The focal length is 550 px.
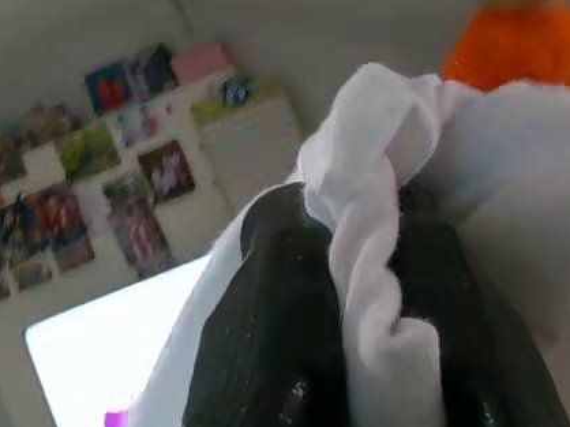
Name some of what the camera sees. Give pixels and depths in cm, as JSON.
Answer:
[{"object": "white garment", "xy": [378, 195], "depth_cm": 6.9}]

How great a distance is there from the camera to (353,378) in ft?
0.213

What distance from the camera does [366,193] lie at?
0.069 metres

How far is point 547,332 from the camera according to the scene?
0.251 feet

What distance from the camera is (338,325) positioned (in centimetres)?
6.4

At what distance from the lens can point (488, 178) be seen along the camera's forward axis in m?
0.084

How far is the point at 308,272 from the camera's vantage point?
0.214ft

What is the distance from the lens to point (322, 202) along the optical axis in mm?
71

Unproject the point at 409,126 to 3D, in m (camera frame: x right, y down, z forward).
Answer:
(0.017, -0.012, 0.077)

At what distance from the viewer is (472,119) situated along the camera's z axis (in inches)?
3.49
